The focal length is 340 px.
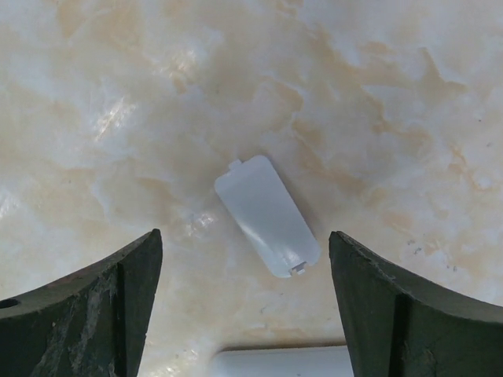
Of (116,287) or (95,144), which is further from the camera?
(95,144)

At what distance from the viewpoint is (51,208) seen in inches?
5.99

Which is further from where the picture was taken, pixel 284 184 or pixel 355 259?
pixel 284 184

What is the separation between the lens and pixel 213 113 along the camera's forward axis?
0.461ft

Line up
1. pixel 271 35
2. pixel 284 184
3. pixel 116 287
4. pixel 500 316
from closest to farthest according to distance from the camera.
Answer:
pixel 500 316, pixel 116 287, pixel 271 35, pixel 284 184

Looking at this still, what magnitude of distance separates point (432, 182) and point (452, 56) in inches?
2.23

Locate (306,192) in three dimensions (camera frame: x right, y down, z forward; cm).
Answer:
(2.6, 0.2, 15.9)

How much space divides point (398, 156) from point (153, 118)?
0.358ft

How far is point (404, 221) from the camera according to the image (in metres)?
0.169

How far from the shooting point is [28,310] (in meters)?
0.065

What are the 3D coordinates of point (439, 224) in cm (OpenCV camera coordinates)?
(9.6, 1.8, 17.1)

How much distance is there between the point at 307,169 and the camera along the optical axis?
0.154m

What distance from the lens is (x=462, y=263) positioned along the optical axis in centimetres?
18.3

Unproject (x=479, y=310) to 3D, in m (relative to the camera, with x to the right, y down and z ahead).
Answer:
(0.046, 0.025, 0.068)

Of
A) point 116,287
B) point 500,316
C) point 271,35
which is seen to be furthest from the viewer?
point 271,35

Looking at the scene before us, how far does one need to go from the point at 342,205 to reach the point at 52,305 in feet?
0.417

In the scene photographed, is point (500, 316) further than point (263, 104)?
No

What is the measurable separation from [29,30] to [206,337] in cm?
16.6

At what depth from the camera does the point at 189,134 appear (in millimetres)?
143

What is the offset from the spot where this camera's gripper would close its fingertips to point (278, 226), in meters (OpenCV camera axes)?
(0.016, -0.003, 0.016)

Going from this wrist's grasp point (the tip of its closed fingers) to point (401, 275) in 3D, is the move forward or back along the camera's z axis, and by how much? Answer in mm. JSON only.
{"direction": "back", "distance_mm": 53}

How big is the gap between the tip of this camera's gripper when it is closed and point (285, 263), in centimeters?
3.6

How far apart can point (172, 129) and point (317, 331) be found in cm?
14.0

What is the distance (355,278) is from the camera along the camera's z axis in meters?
0.113

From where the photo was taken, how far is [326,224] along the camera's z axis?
0.546 ft

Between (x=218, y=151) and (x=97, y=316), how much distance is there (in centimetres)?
8.2

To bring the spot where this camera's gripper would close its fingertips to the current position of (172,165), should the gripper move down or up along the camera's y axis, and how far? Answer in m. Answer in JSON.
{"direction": "up", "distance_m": 0.032}
